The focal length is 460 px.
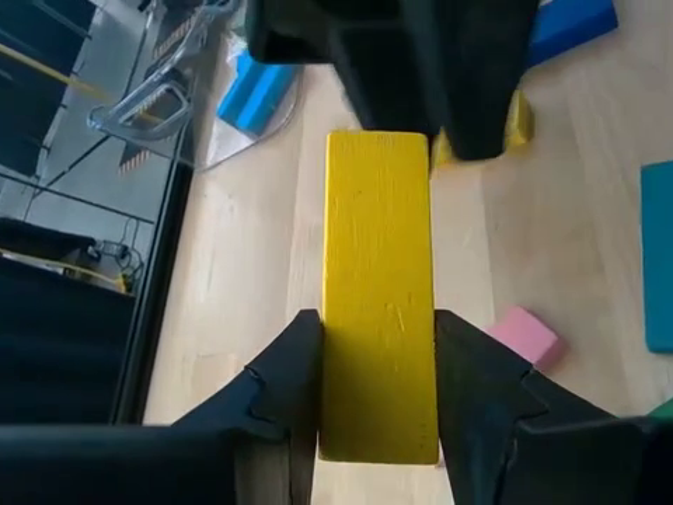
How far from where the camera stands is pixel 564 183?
21.0 centimetres

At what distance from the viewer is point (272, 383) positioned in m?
0.07

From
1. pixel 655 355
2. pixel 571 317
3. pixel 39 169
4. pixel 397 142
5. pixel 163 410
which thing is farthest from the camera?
pixel 39 169

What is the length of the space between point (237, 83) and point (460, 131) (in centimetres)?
35.4

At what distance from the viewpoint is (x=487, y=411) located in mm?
68

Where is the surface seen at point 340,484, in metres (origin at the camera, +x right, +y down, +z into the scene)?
(0.002, 0.119, 0.230)

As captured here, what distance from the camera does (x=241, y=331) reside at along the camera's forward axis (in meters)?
0.33

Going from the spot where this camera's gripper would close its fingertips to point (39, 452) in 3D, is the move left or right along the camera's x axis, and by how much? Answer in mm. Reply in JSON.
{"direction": "left", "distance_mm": 33}

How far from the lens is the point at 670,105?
0.19 metres

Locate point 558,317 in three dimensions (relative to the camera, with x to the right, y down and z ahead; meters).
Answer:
(0.093, 0.027, 0.191)

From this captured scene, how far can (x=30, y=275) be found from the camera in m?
1.30

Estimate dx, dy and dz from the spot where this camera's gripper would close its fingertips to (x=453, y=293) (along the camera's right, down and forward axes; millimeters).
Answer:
(49, 1, 118)

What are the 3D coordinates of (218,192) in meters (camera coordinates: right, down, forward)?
(-0.110, -0.055, 0.420)

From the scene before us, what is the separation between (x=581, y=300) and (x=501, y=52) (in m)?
0.13

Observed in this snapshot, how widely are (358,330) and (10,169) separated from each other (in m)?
3.94

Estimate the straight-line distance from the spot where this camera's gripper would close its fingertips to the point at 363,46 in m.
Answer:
0.09

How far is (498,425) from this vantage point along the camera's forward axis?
6.5 centimetres

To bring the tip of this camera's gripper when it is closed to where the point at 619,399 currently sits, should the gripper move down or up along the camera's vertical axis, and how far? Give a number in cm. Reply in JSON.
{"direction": "down", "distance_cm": 3.4}

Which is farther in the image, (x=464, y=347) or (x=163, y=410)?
(x=163, y=410)

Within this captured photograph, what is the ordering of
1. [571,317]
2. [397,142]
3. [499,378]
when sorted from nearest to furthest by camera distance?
[499,378] → [397,142] → [571,317]

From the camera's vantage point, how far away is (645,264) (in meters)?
0.17

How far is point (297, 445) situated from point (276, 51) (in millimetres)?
167

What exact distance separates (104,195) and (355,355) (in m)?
3.31

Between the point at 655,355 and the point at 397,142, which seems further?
the point at 655,355

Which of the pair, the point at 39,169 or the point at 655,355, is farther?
the point at 39,169

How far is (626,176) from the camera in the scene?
193 millimetres

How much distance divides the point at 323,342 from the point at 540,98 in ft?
0.67
